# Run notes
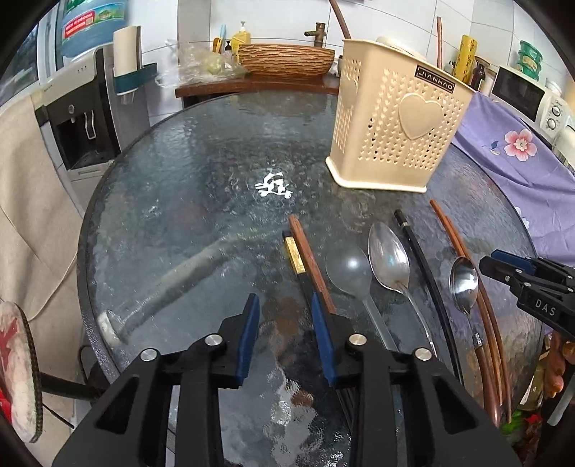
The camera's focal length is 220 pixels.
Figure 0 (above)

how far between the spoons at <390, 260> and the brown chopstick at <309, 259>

2.5 inches

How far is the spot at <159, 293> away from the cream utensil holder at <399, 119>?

10.0 inches

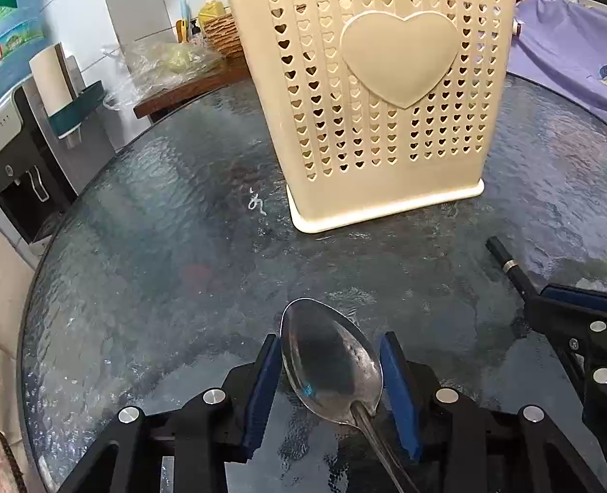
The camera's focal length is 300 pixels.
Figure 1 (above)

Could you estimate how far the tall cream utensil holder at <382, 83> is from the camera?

4.6 inches

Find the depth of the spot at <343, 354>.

4.4 inches

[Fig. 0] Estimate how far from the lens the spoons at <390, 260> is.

6.2 inches

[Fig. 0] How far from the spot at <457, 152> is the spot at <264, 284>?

23.2 inches

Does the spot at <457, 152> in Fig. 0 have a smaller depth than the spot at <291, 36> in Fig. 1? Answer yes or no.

no

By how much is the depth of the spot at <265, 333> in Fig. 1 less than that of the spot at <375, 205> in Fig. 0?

2.9 inches

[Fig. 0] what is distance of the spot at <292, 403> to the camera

4.1 inches

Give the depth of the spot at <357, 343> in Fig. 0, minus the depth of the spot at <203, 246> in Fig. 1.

-4.9 inches

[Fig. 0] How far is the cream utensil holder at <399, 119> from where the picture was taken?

6.5 inches

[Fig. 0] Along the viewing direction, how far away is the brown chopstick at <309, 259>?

6.5 inches

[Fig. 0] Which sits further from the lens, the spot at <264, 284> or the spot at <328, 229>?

the spot at <328, 229>

